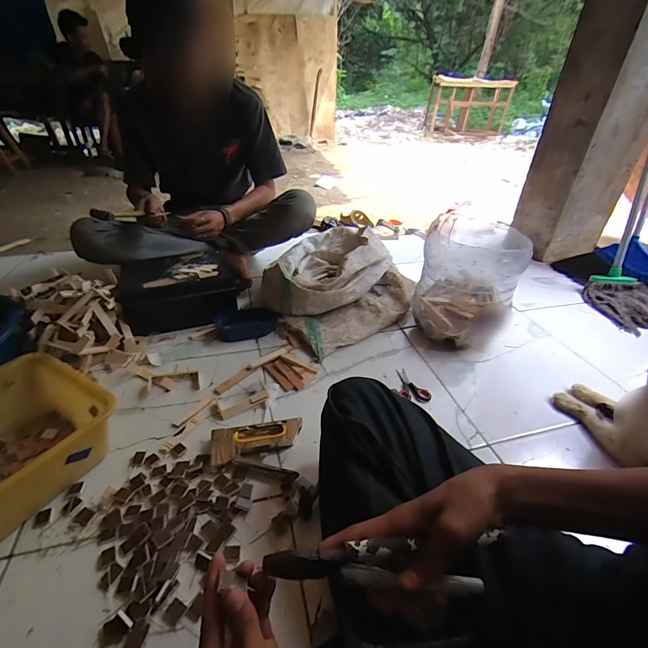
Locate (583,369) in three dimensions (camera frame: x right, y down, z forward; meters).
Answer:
(0.624, 0.110, 0.856)

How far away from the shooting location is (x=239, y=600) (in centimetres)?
27.8

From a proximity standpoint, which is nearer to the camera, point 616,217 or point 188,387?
point 188,387

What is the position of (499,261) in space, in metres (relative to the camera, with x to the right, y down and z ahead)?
(0.381, -0.136, 0.770)

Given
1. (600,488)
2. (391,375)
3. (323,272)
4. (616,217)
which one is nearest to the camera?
(600,488)

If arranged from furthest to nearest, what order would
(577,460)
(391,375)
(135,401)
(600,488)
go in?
(391,375) > (135,401) > (577,460) > (600,488)

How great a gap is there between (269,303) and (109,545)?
0.614 metres

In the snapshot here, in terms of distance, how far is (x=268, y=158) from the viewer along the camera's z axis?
45.36 inches

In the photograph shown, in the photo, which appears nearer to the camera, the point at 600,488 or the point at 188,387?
the point at 600,488

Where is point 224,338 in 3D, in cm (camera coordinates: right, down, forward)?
(-26.0, 3.8, 92.5)

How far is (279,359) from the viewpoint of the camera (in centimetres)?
84.7

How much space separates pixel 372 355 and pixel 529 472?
1.818 feet

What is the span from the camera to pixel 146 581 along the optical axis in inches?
18.62

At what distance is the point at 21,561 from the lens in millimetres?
496

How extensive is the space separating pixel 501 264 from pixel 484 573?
0.594 metres

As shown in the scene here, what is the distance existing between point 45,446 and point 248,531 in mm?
407

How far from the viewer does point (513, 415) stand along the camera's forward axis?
0.756 metres

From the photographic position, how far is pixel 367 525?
0.329 meters

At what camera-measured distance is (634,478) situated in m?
0.331

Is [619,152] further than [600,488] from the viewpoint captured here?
Yes

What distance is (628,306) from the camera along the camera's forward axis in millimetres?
1062

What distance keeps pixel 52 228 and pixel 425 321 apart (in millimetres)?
2182

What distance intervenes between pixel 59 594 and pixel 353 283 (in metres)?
0.788
